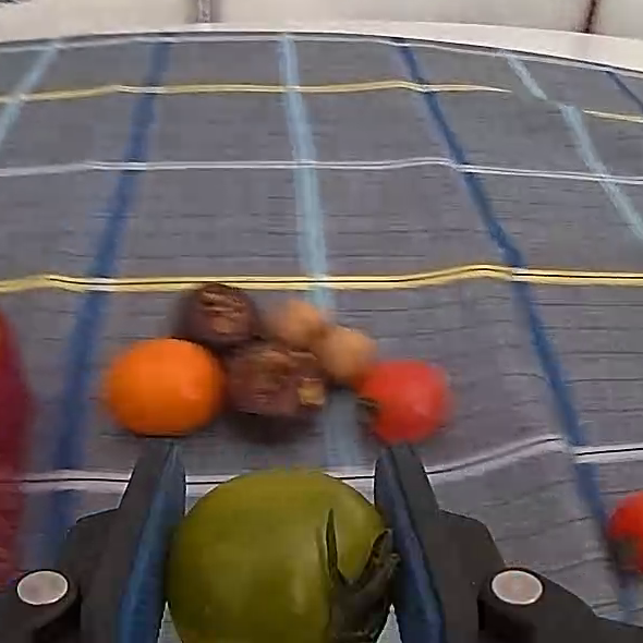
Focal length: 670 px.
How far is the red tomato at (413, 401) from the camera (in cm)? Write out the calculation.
Actual span: about 3.4 cm
Opposite edges: (360, 401), (449, 401)
Apparent span = 449 - 360 = 89 px
Depth = focal length * actual span / apparent span = 670 * 3.4 / 89 = 25.6 cm
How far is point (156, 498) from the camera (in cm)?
9.6
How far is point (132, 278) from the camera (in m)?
0.318
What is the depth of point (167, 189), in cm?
37.9
